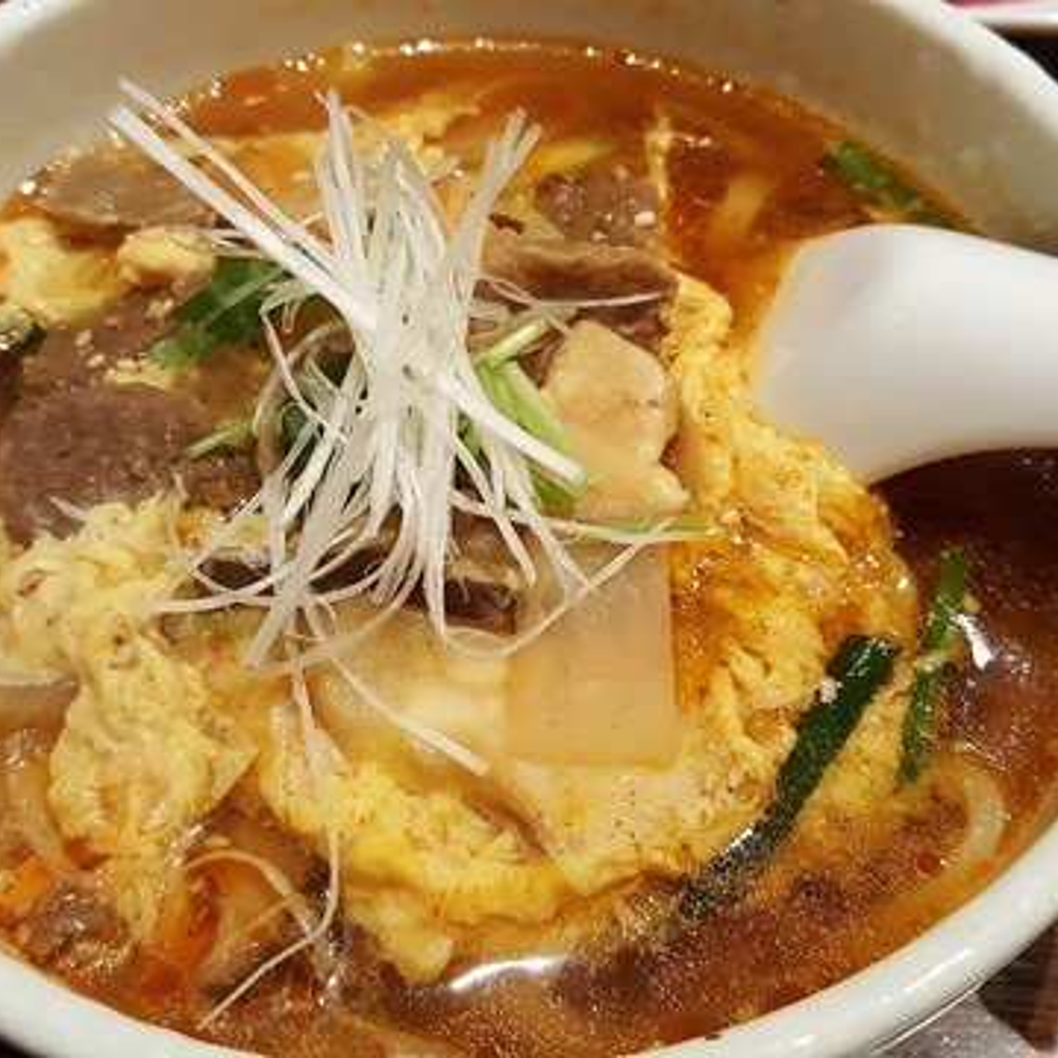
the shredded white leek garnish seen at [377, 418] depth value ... 8.9 inches
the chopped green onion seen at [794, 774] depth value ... 9.0 inches
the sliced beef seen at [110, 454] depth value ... 9.4 inches
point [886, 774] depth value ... 9.2 inches
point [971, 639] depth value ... 9.5 inches
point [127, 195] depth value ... 10.6 inches
